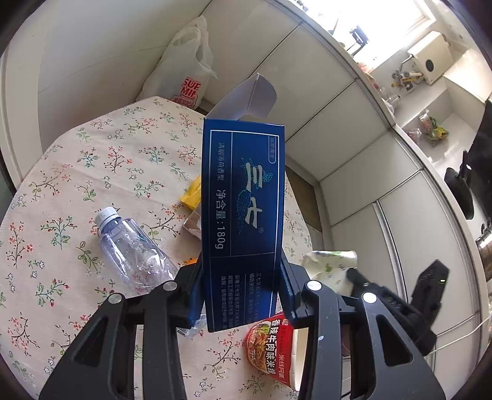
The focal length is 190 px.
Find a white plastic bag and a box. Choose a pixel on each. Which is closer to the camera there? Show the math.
White plastic bag: at (180, 78), depth ≈ 62.7 cm
Box: at (243, 164), depth ≈ 8.6 cm
Comparison: 8.6 < 62.7
Answer: box
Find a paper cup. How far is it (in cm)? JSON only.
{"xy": [275, 347], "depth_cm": 19.7}
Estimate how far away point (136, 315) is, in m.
0.061
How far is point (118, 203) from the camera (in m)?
0.233
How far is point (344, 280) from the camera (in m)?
0.229
